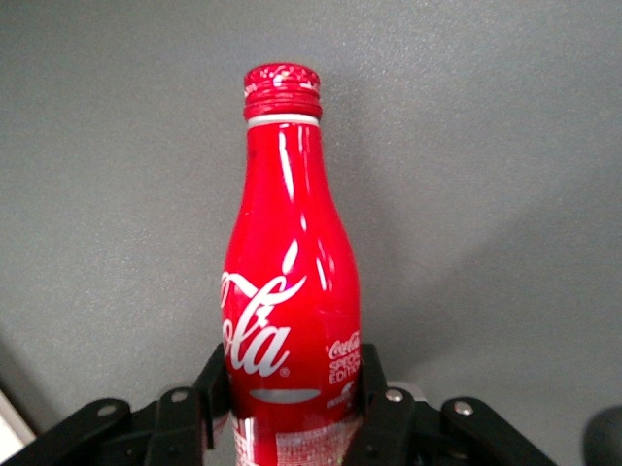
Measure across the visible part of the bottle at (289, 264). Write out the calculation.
Actual size ~ 4.4 cm
Endpoints: (224, 267), (354, 262)
Apparent size = sqrt((354 - 224)**2 + (267 - 262)**2) = 130 px
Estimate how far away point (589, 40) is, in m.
0.153
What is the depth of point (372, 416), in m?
0.096
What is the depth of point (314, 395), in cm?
11.7
